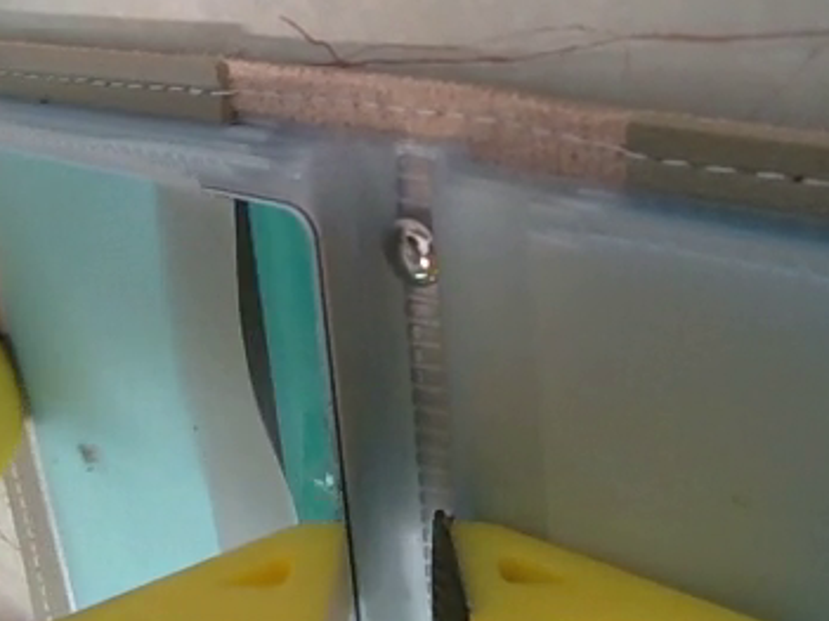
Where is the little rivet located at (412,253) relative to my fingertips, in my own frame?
0.1 centimetres to the right, 3.3 centimetres up and 0.5 centimetres forward
